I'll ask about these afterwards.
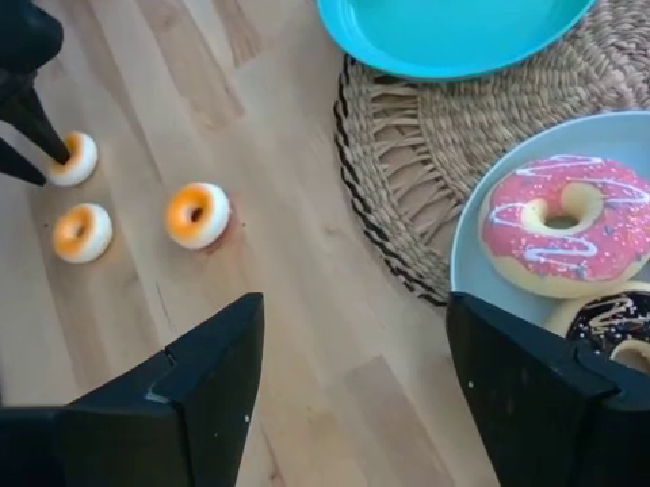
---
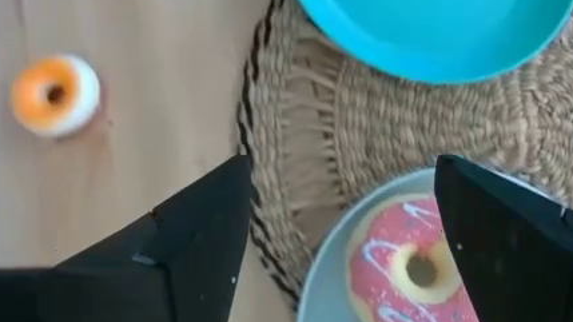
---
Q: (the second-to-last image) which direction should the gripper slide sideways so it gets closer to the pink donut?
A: Right
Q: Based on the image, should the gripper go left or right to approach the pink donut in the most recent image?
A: Right
